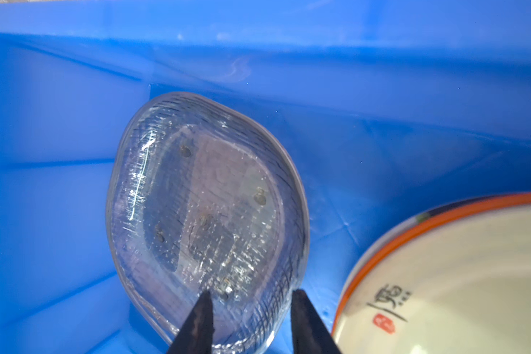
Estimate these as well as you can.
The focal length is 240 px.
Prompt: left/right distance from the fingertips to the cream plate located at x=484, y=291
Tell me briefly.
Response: Just about 3.4 inches to the right.

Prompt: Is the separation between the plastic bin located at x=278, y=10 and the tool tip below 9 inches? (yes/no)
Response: Yes.

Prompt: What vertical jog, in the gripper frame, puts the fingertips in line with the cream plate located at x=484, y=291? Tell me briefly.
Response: Roughly 0.4 inches up.

